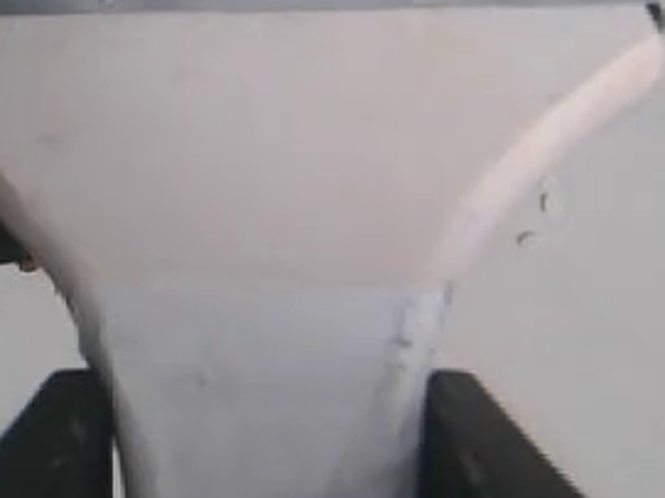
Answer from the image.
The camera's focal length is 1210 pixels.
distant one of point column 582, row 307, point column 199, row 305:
Point column 582, row 307.
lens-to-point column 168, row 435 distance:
4 inches.
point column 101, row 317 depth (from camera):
4 inches.
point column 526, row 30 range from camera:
4 inches.
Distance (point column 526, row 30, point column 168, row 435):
2 inches.
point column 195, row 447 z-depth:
4 inches.
